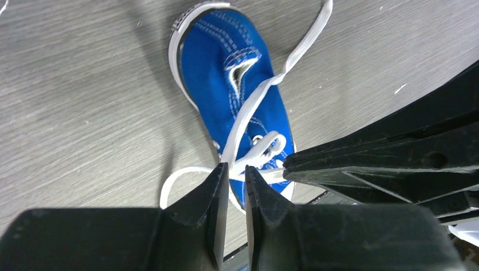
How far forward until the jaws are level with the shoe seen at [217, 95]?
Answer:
3.4 centimeters
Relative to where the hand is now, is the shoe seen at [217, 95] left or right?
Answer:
left
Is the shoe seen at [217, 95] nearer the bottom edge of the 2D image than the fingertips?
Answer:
no
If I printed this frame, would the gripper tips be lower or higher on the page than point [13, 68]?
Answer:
lower
